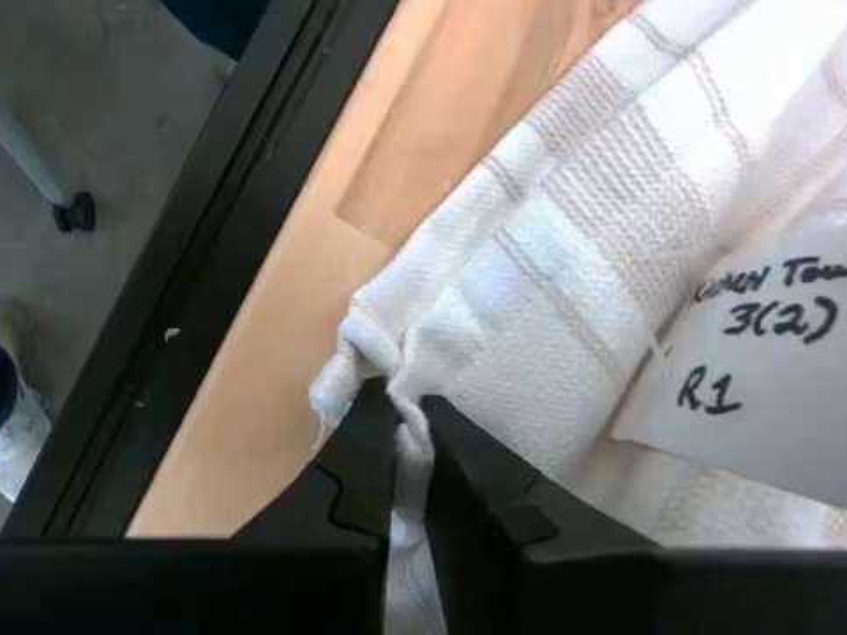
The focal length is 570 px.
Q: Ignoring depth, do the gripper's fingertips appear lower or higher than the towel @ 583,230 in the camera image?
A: lower
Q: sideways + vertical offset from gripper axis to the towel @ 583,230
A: 3.3 cm right and 3.4 cm up
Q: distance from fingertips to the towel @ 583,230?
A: around 4.9 cm
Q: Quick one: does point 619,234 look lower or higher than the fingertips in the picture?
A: higher
